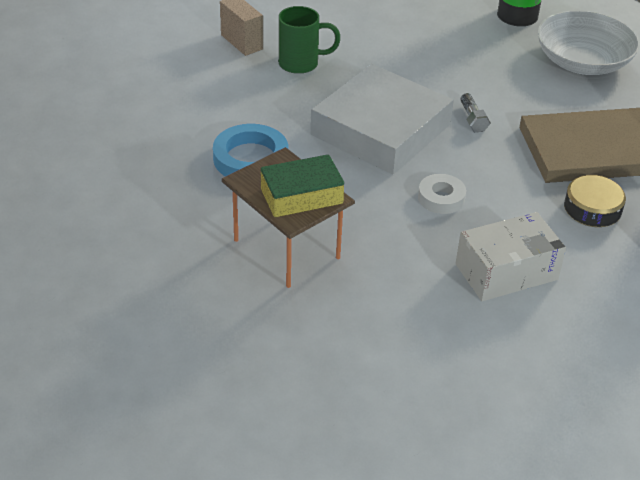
1. Which is closer to the camera if you compare the bolt at (474, 114) and pixel (433, 411)?
A) the bolt at (474, 114) B) pixel (433, 411)
B) pixel (433, 411)
2. pixel (37, 305) vs the box at (241, 25), which is further away
A) the box at (241, 25) B) pixel (37, 305)
A) the box at (241, 25)
3. Find the depth of the mug at (302, 39).
A) 0.69 m B) 1.11 m C) 1.80 m
C) 1.80 m
4. What's the distance from my viewpoint to pixel (472, 258)?
A) 2.30 m B) 1.46 m
B) 1.46 m
5. distance from camera to pixel (234, 38)?
A) 1.89 m B) 0.64 m C) 3.26 m D) 1.10 m
A) 1.89 m
6. Not the pixel distance, the real one: how far is pixel (234, 38) from pixel (447, 357)?
A) 1.27 m B) 0.47 m C) 0.77 m D) 2.08 m
C) 0.77 m
7. Quick one: depth of pixel (298, 55)?
A) 1.82 m B) 1.17 m C) 0.75 m
A) 1.82 m
